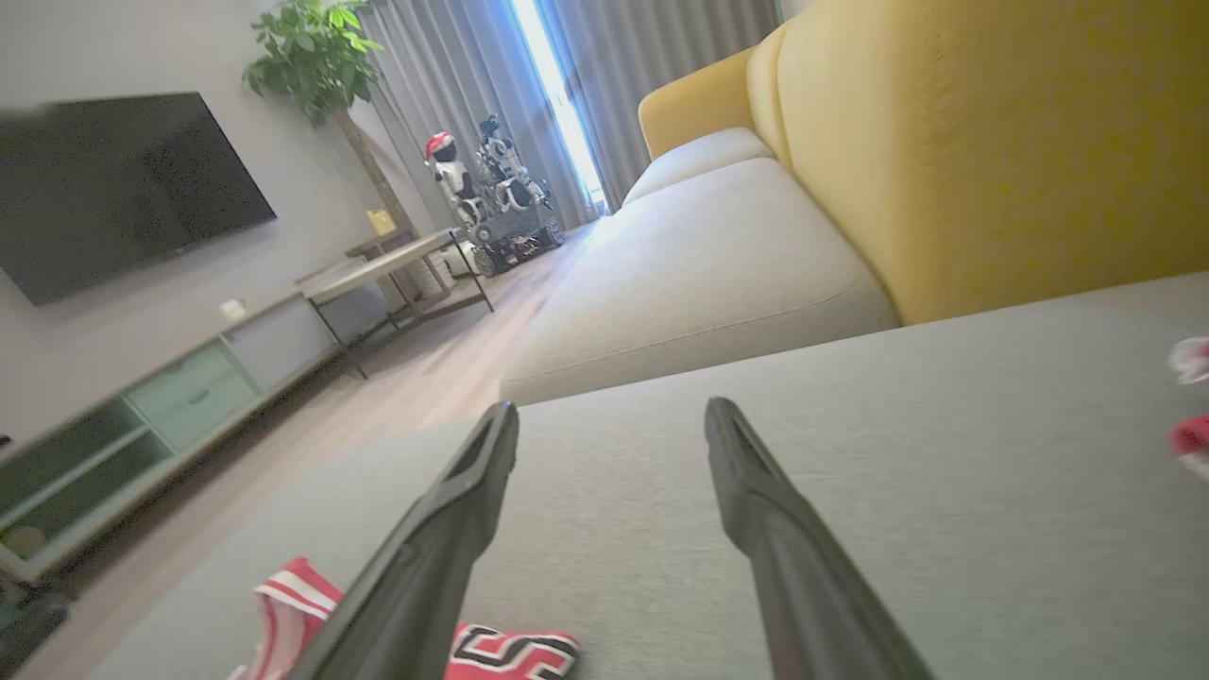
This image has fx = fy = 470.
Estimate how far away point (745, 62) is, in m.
2.33
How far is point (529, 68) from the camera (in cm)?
334.7
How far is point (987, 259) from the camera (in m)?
0.44
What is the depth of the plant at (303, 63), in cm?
265.4
